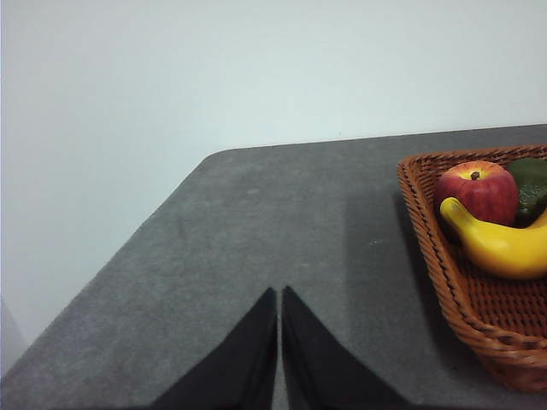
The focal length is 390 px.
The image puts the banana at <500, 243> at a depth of 28.6 centimeters.
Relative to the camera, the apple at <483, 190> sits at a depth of 32.4 centimeters.
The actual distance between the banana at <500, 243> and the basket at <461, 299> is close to 8.3 centimeters.
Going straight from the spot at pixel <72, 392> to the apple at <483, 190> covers 35.3 centimeters.
